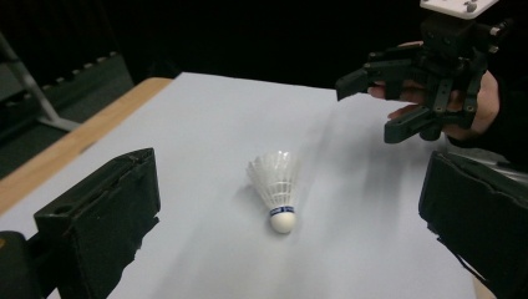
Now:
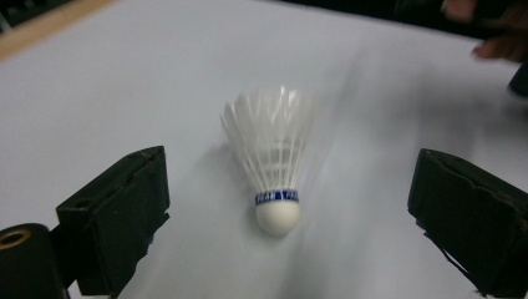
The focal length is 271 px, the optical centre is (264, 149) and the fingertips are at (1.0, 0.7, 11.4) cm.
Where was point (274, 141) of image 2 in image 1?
[277, 180]
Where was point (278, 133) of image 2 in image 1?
[279, 176]
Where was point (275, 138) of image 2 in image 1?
[278, 179]
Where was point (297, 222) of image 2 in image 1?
[295, 224]
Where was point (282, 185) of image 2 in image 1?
[284, 204]
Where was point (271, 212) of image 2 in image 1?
[279, 219]
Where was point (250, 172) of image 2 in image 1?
[266, 199]
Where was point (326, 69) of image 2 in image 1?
[309, 130]
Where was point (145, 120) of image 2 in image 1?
[197, 174]
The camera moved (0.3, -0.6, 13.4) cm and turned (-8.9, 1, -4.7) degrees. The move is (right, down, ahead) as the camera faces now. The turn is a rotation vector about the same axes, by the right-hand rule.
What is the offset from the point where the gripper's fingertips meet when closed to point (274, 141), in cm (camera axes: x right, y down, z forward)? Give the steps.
Same point in image 1: (277, 180)
Lens distortion: small
Without the rotation = (277, 180) rotated by (8.9, -1, 4.7) degrees = (271, 139)
Parallax in x = 271 − 274 = -3 px, too small to triangulate
Depth ≈ 16.0 cm
Right of the camera = (x − centre x) × depth / focal length = (274 − 264) × 16.0 / 271 = 0.6 cm
Down from the camera = (y − centre y) × depth / focal length = (141 − 149) × 16.0 / 271 = -0.5 cm
Offset = (right, down, depth) − fingertips = (0.6, -0.5, 16.0) − (1.0, 0.7, 11.4) = (-0.4, -1.2, 4.6) cm
Between the fingers? no
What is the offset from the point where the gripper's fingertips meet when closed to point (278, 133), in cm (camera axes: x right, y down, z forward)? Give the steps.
Same point in image 1: (279, 176)
Lens distortion: small
Without the rotation = (279, 176) rotated by (8.9, -1, 4.7) degrees = (274, 135)
Parallax in x = 274 − 278 = -4 px, too small to triangulate
Depth ≈ 16.0 cm
Right of the camera = (x − centre x) × depth / focal length = (278 − 264) × 16.0 / 271 = 0.8 cm
Down from the camera = (y − centre y) × depth / focal length = (133 − 149) × 16.0 / 271 = -0.9 cm
Offset = (right, down, depth) − fingertips = (0.8, -0.9, 16.0) − (1.0, 0.7, 11.4) = (-0.2, -1.6, 4.6) cm
Between the fingers? no
